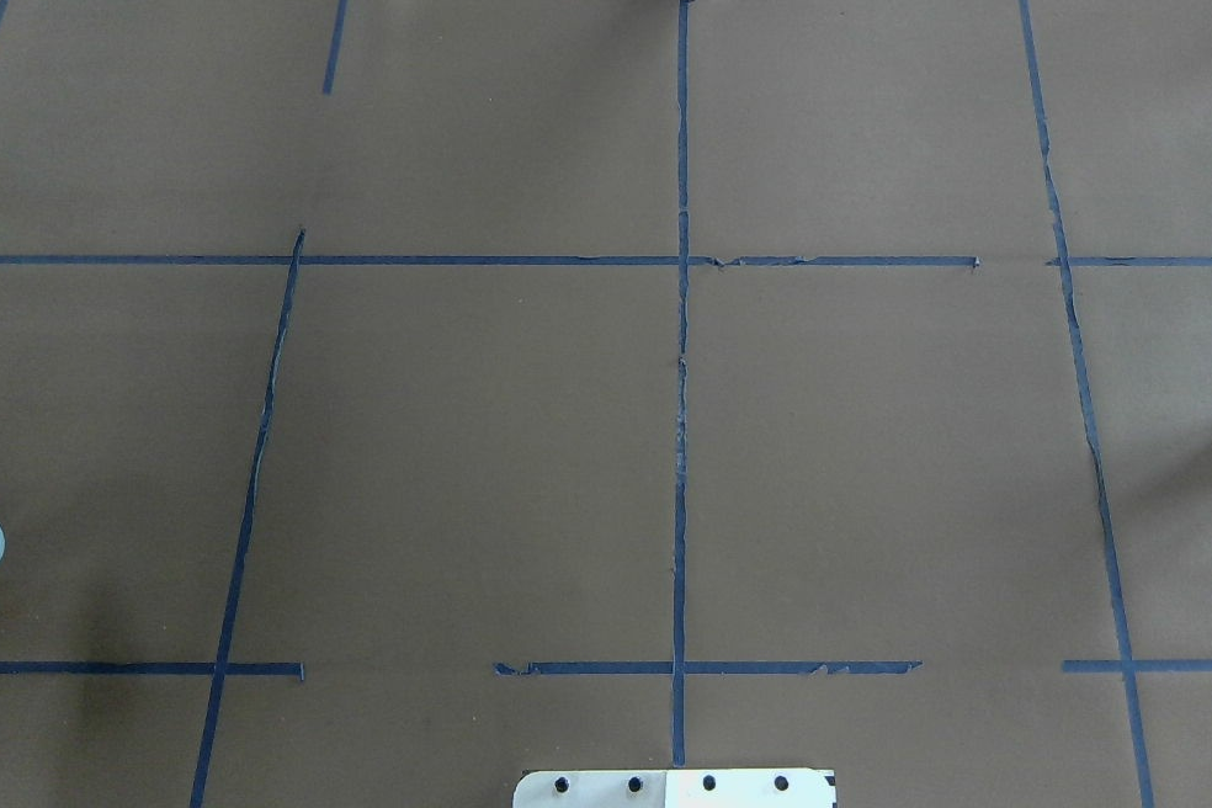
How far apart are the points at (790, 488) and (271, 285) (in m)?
0.57
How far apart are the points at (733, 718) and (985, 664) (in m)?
0.23
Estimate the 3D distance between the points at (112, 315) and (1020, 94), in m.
0.99
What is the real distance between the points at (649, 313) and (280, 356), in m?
0.37
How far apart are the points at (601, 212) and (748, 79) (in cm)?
23.6
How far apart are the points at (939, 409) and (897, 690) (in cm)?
26.6
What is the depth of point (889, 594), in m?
0.78
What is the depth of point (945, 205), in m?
0.93
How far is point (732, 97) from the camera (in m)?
0.97
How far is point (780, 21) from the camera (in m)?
1.01
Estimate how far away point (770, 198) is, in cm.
92.7
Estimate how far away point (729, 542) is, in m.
0.79
